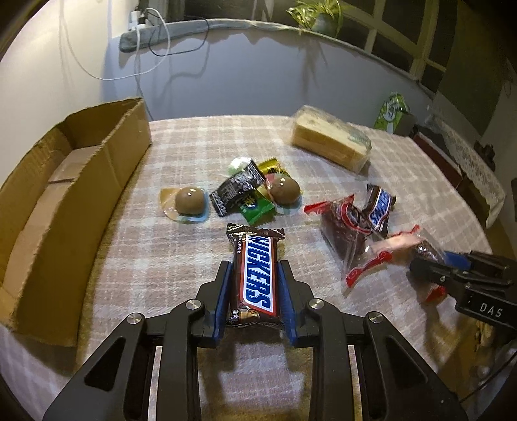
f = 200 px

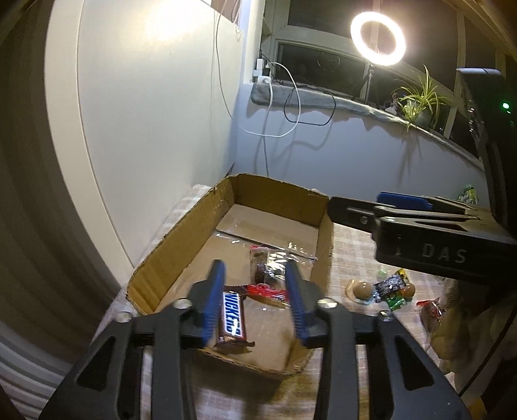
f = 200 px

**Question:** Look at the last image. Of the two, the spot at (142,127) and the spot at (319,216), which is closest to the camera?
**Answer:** The spot at (142,127).

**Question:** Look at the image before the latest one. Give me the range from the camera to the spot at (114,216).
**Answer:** 5.9 inches.

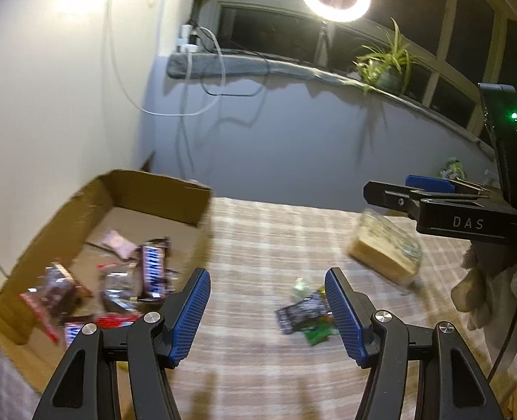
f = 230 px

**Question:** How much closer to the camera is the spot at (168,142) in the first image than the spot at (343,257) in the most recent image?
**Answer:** 2.5 inches.

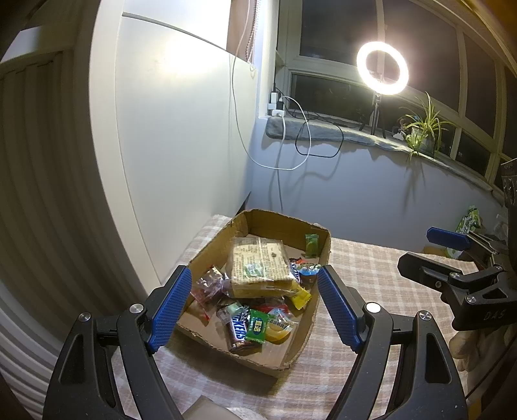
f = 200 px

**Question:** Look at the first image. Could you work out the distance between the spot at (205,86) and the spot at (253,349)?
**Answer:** 28.5 inches.

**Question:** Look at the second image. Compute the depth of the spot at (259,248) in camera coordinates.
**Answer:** 11.0 inches.

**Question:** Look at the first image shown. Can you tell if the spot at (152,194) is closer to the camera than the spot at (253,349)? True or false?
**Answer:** False.

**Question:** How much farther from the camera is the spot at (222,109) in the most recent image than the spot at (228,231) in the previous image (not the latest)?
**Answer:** 4.7 inches.

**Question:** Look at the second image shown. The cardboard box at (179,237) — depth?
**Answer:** 8.9 inches.

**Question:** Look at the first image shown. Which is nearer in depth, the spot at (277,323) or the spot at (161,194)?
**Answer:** The spot at (277,323).

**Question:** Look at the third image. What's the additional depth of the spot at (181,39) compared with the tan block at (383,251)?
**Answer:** 14.0 inches.

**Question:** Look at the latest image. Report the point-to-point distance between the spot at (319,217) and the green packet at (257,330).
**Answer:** 28.2 inches.

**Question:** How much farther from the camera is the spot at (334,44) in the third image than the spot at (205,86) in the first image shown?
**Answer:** 19.7 inches.

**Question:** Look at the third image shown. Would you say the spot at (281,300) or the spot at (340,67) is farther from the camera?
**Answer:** The spot at (340,67).

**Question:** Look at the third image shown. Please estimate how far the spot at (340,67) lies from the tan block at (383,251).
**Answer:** 52.7 inches.

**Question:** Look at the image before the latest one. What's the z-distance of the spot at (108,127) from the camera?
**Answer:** 15.5 inches.

